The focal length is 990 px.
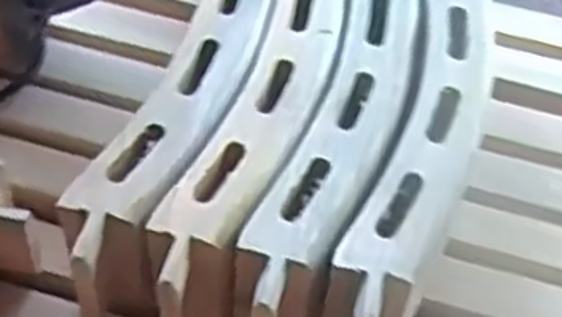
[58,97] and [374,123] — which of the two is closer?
[374,123]

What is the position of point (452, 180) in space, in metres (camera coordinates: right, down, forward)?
(0.096, 0.012, 0.554)

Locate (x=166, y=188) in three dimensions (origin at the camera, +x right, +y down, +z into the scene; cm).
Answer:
(-6.2, 1.6, 53.7)

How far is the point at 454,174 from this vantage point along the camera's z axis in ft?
1.825

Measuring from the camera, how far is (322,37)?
1.991 feet

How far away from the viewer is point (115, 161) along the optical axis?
54.6cm

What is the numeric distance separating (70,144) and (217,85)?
0.556 ft

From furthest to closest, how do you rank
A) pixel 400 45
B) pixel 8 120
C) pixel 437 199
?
pixel 8 120
pixel 400 45
pixel 437 199

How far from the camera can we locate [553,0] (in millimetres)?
2121

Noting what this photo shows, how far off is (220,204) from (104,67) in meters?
0.220

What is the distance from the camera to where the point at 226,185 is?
54.0 cm

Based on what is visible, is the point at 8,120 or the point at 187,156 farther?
the point at 8,120

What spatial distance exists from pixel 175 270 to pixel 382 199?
0.387ft

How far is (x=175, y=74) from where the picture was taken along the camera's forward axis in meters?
0.581

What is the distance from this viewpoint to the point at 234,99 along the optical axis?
57.5 centimetres

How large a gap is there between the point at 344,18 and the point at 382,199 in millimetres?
136

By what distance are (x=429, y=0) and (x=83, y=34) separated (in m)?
0.244

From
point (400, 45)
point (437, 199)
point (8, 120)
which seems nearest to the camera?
point (437, 199)

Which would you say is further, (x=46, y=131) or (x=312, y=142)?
(x=46, y=131)

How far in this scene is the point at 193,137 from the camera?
0.556 m

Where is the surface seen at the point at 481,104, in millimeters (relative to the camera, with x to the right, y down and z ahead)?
(119, -32, 587)

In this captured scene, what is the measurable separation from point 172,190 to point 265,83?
9.2 cm

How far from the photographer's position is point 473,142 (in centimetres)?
57.3
